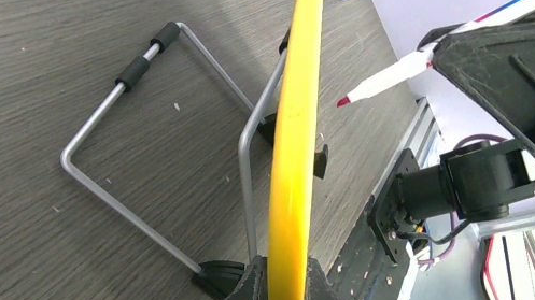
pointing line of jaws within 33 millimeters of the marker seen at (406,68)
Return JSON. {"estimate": false}
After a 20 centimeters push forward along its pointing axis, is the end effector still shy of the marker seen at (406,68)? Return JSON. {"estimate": false}
